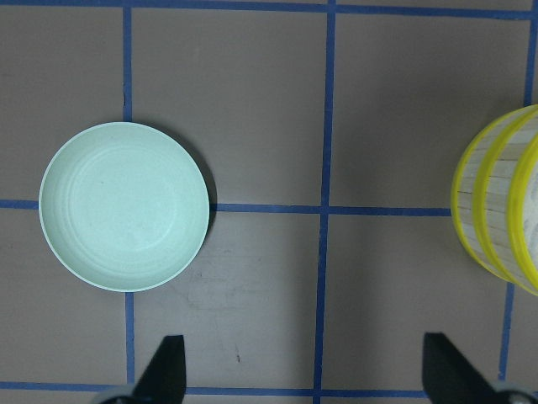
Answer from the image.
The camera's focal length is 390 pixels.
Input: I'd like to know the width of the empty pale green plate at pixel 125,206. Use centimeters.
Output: 20.2
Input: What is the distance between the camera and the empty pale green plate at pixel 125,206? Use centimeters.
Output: 48.2
